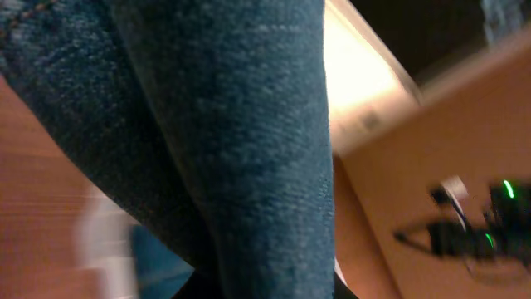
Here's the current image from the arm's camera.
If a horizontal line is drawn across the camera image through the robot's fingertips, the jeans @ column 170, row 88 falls above it.
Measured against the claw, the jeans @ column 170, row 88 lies left.
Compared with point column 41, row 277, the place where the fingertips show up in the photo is higher.
